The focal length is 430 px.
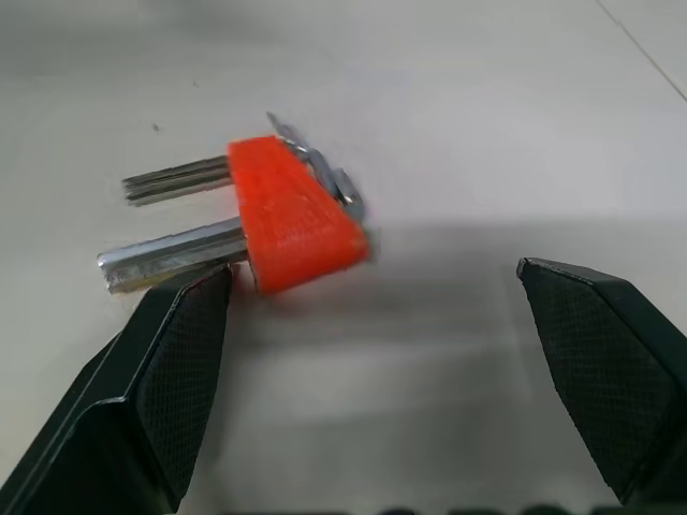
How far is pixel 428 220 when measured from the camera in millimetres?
119

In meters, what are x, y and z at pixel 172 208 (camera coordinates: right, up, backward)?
(-0.044, 0.013, -0.113)

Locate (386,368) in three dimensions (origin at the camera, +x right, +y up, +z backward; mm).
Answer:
(11, -26, -98)

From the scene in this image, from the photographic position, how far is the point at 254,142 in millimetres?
119

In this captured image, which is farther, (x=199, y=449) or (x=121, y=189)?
(x=121, y=189)

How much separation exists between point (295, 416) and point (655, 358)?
2.62 inches

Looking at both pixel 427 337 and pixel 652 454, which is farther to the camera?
pixel 427 337

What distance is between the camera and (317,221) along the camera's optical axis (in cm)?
10.3

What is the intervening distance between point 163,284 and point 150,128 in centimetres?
6.8

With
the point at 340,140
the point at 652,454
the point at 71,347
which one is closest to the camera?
the point at 652,454

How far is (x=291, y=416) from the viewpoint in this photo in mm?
92

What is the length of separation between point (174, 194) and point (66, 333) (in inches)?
1.72

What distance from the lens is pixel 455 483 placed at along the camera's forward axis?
85mm

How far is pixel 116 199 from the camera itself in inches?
4.37

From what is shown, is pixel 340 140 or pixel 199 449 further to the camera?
pixel 340 140

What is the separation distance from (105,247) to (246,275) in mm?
35

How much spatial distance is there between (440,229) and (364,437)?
59mm

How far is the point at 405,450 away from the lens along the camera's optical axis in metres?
0.089

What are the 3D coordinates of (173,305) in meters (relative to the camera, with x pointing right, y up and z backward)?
(-0.027, -0.008, -0.070)

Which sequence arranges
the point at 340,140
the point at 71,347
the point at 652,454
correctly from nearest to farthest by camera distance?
the point at 652,454, the point at 71,347, the point at 340,140

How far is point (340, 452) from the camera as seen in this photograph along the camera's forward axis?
0.089 meters

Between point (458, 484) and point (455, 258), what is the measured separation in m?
0.055

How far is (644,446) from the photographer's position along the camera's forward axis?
6.2 cm
